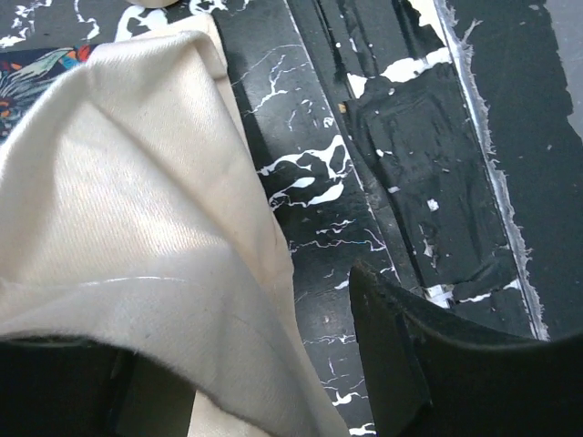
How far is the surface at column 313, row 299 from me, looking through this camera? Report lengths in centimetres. 26.4 cm.
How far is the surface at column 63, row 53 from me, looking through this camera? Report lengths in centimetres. 23.4 cm.
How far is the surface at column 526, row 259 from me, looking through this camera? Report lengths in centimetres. 24.0 cm.
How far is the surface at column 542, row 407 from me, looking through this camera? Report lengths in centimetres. 4.1 cm.
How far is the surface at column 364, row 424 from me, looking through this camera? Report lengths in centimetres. 28.9 cm.
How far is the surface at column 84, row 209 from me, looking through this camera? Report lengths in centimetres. 12.5 cm.
